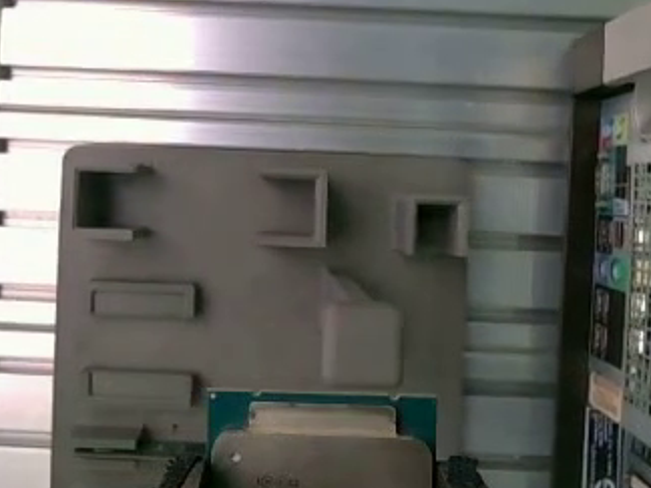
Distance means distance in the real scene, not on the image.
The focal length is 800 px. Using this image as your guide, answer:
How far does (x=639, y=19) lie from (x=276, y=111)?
18.3 cm

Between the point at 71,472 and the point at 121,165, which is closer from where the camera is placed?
the point at 121,165

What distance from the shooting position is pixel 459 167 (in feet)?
1.405

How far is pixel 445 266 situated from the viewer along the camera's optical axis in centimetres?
43.0

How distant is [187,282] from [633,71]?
9.38 inches

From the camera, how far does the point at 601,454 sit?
429 mm

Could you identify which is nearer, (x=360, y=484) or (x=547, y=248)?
(x=360, y=484)

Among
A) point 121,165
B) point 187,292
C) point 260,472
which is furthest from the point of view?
point 187,292

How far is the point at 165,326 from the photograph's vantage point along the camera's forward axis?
1.380 ft

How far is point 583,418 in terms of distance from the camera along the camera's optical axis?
16.83 inches

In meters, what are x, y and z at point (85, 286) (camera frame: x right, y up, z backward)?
(-0.127, -0.022, -0.417)

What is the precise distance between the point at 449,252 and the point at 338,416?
252mm

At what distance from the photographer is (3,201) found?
42.1 centimetres

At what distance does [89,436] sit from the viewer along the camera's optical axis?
40.3 centimetres

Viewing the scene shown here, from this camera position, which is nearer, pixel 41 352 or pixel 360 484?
pixel 360 484

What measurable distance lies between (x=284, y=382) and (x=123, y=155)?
0.483ft

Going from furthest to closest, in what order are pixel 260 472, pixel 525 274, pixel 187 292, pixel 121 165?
pixel 525 274, pixel 187 292, pixel 121 165, pixel 260 472

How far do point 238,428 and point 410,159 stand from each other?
28.7 centimetres

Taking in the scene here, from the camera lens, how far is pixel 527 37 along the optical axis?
0.429 m

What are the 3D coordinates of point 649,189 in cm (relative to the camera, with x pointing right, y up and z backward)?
(14.4, 2.5, -36.3)

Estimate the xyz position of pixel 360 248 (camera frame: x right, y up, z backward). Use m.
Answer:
(0.018, -0.002, -0.426)

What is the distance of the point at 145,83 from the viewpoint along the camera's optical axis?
421mm

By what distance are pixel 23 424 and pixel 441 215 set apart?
249mm
